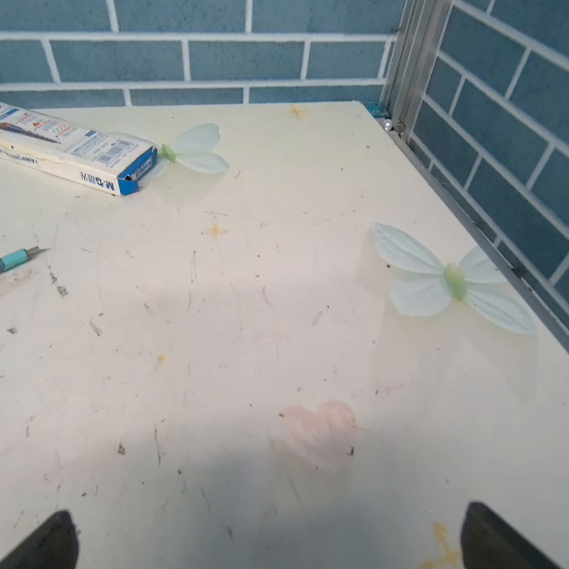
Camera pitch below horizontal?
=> 45 degrees
